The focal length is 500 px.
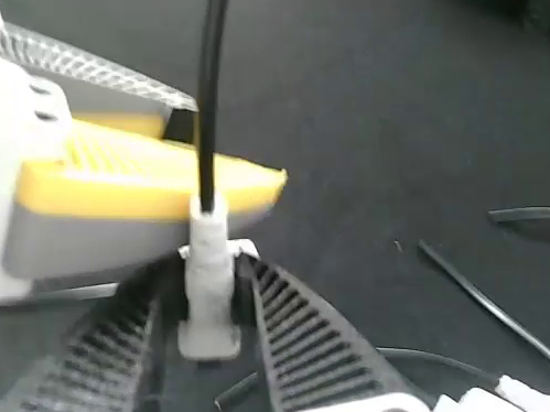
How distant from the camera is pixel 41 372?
0.085 metres

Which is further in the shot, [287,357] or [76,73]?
[76,73]

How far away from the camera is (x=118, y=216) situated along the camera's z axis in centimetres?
9.1

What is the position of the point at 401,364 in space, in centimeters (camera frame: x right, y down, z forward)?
(5.7, 7.1, 23.2)

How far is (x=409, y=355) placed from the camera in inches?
9.23

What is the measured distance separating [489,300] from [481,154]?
0.105m

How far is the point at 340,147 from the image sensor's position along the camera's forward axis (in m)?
0.325

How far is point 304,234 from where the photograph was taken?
0.279 m

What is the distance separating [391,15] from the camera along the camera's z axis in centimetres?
43.1

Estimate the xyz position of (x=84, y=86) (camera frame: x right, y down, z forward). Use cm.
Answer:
(-5.0, -3.1, 12.8)

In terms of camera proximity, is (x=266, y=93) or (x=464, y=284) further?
(x=266, y=93)

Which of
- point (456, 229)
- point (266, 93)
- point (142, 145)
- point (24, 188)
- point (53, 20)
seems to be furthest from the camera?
point (53, 20)

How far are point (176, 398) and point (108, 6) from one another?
0.368 metres

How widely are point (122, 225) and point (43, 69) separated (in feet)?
0.180

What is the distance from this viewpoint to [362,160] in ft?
1.041

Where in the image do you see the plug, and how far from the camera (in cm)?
[205,313], 11.7 cm

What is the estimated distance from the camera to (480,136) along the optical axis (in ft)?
1.088

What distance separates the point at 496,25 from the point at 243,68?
21.2cm
